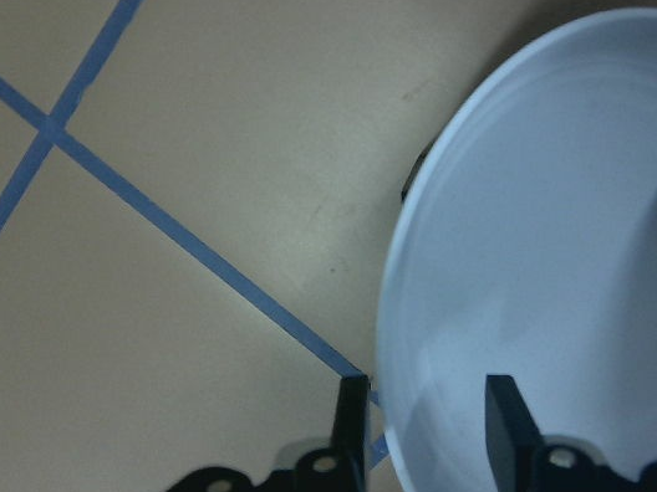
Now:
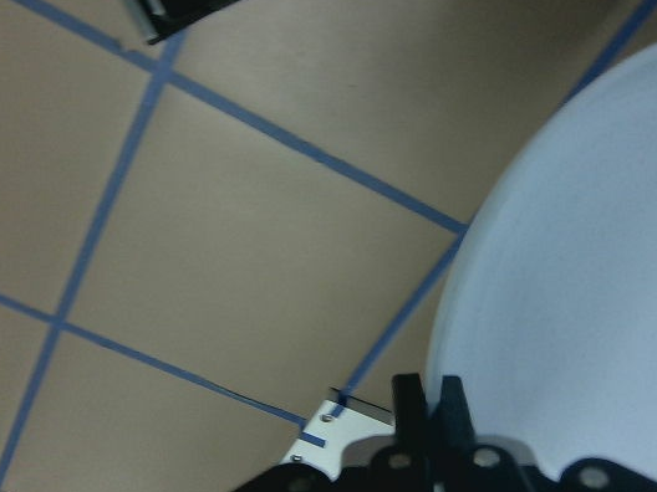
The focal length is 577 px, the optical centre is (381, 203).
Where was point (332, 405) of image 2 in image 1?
out of view
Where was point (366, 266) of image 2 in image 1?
out of view
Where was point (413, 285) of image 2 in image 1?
out of view
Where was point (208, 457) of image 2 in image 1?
out of view
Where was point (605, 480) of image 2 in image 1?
on the gripper
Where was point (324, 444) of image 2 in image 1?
out of view
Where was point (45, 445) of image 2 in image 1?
out of view
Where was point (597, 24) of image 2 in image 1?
out of view
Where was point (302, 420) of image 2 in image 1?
out of view
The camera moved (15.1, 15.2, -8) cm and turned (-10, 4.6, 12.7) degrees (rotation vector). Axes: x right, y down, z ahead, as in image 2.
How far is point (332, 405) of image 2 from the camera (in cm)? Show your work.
Same point in image 1: out of view, so can't triangulate
Depth ≈ 50.7 cm
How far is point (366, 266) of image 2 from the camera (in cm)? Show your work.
Same point in image 1: out of view, so can't triangulate
Depth ≈ 44.0 cm
